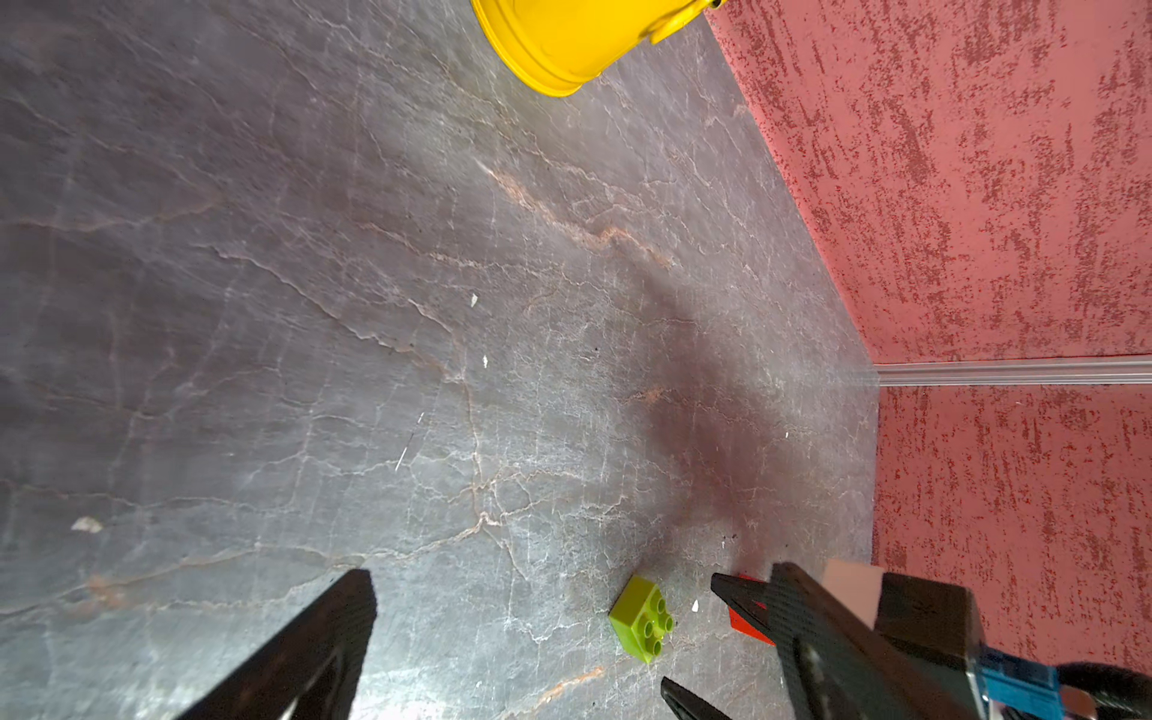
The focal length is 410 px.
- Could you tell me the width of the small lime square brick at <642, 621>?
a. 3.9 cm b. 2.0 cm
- a
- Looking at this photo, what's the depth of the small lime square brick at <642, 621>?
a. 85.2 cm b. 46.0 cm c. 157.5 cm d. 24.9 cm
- d
